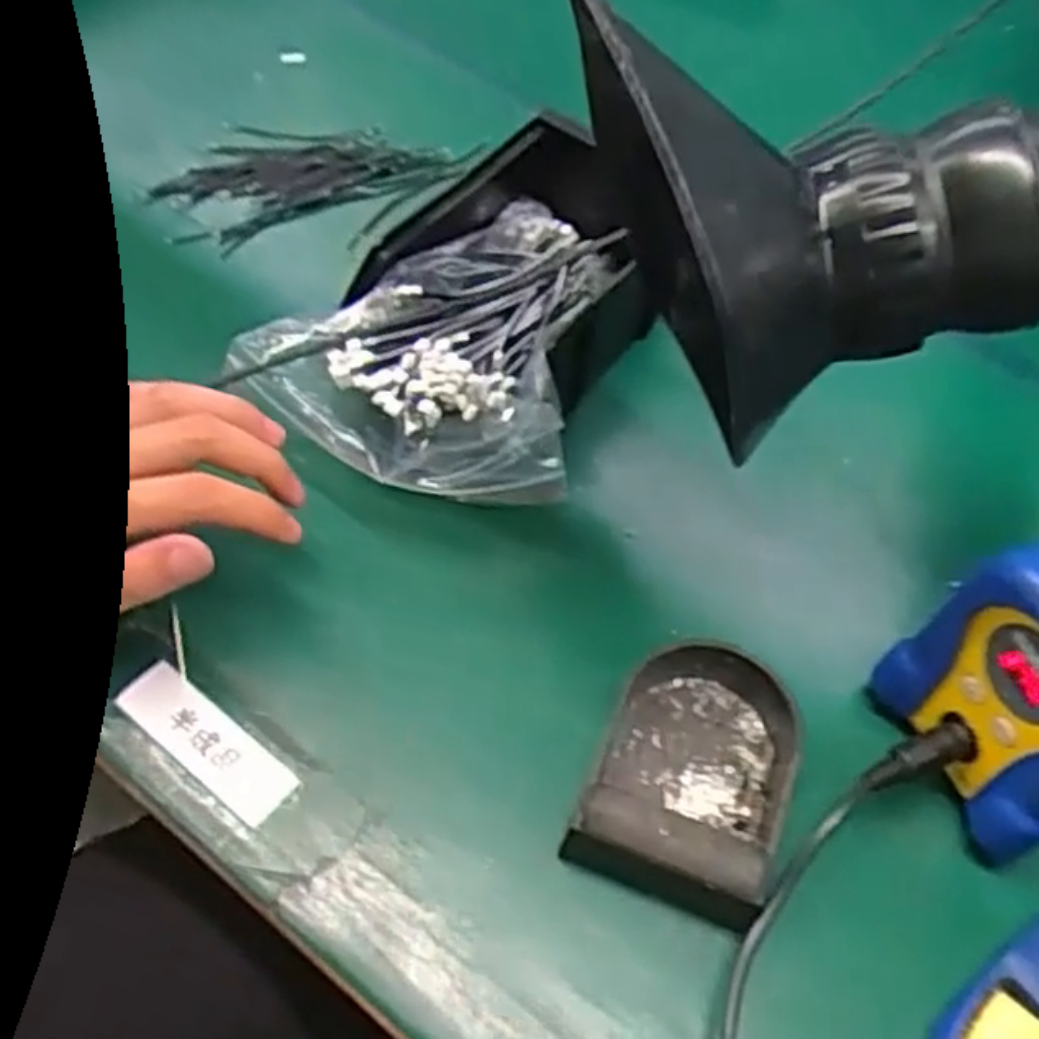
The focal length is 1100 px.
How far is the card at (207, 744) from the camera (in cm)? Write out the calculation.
Edge pixels: (137, 677), (280, 807)
Real size ≈ 7.8 cm
Size in the image = √((280 − 137)² + (807 − 677)²) = 193 px
Distance from the camera = focal length × real size ÷ size in the image = 1100 × 7.8 ÷ 193 = 44.5 cm
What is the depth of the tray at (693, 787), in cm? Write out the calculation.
Edge pixels: (752, 658), (652, 897)
Real size ≈ 10.2 cm
Size in the image = √((752 − 652)² + (897 − 658)²) = 259 px
Distance from the camera = focal length × real size ÷ size in the image = 1100 × 10.2 ÷ 259 = 43.3 cm
